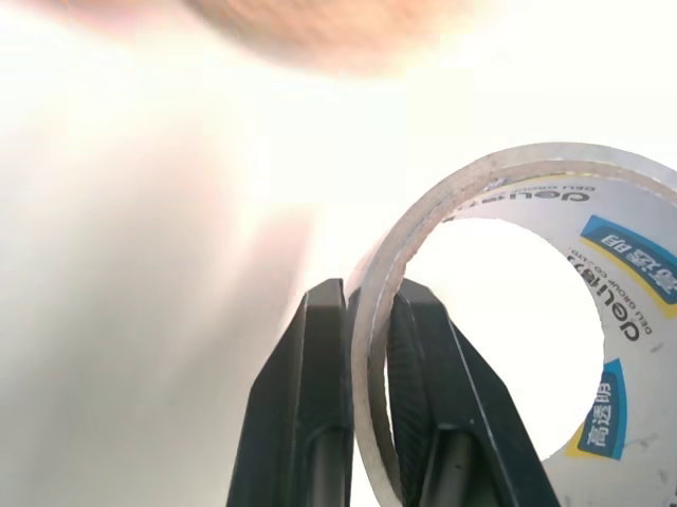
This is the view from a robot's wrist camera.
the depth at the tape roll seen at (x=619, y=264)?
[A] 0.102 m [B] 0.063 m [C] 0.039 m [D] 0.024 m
[A]
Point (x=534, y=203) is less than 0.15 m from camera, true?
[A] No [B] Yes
[B]
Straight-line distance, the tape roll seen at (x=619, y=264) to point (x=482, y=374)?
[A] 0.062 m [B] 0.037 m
[A]
